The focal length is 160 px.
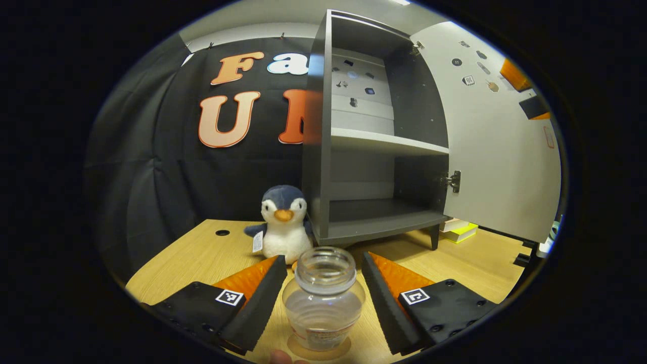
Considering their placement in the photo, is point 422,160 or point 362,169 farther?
point 362,169

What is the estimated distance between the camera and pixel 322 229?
286 mm

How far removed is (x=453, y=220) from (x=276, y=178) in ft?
2.349

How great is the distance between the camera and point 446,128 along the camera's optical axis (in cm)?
33.1

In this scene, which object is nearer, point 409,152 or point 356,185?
point 409,152

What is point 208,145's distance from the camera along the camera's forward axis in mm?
592

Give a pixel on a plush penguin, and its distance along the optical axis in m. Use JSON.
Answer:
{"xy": [282, 222], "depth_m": 0.340}

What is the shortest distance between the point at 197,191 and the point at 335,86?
2.667 ft

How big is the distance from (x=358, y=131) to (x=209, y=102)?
30.55 inches

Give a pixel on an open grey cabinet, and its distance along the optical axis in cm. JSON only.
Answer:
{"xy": [376, 136], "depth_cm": 27.5}

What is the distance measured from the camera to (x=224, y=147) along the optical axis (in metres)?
0.609

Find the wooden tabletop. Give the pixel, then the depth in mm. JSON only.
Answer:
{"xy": [201, 253], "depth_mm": 339}

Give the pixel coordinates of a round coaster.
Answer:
(318, 350)

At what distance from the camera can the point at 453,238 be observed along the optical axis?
1.284ft

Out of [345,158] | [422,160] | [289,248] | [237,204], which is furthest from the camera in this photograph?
[237,204]

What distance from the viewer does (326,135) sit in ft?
0.833

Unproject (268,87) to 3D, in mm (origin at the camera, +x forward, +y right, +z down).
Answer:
(616, -256, -535)

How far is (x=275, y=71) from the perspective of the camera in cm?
61.6

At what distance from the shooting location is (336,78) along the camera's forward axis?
0.521m

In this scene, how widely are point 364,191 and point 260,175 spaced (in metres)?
0.437

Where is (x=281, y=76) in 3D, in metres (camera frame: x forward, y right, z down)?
(0.624, -0.204, -0.620)
